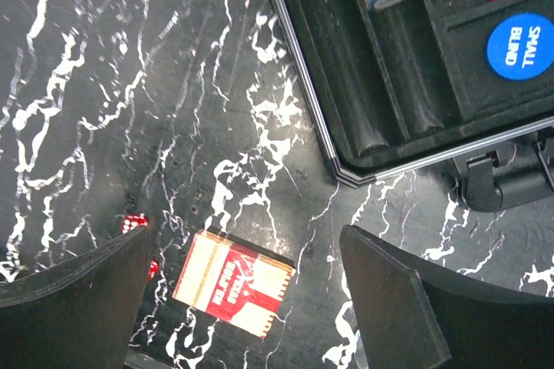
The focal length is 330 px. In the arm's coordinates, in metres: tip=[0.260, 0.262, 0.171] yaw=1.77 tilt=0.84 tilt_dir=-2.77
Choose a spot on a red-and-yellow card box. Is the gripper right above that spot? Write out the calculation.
Red-and-yellow card box: pixel (235, 284)
Spot straight below the gripper: (277, 199)
Error right in the image ≈ -0.035 m
Error up in the image ≈ -0.073 m
Image right, in the arm's axes = (cos(yaw), sin(yaw)) = (cos(1.77), sin(1.77)) = (-0.198, 0.980)
Image up, in the arm's axes = (-sin(yaw), cos(yaw)) = (-0.980, -0.198)
Move = error right × image right + error up × image up = -0.035 × (-0.198, 0.980) + (-0.073) × (-0.980, -0.198) = (0.078, -0.020) m
New position = tip + move = (0.260, 0.262) + (0.078, -0.020) = (0.338, 0.242) m
Distance to move = √(0.078² + (-0.020)²) = 0.081 m
Lined up (within 0.02 m)? 0.081 ≥ 0.02, so no
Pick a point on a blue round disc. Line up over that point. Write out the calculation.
Blue round disc: pixel (522, 47)
Spot straight below the gripper: (277, 199)
Error right in the image ≈ 0.187 m
Error up in the image ≈ 0.118 m
Image right, in the arm's axes = (cos(yaw), sin(yaw)) = (cos(1.77), sin(1.77)) = (-0.198, 0.980)
Image up, in the arm's axes = (-sin(yaw), cos(yaw)) = (-0.980, -0.198)
Move = error right × image right + error up × image up = 0.187 × (-0.198, 0.980) + 0.118 × (-0.980, -0.198) = (-0.153, 0.160) m
New position = tip + move = (0.260, 0.262) + (-0.153, 0.160) = (0.107, 0.422) m
Distance to move = √((-0.153)² + 0.160²) = 0.221 m
Lined up before the move (within 0.02 m)? 0.221 ≥ 0.02, so no
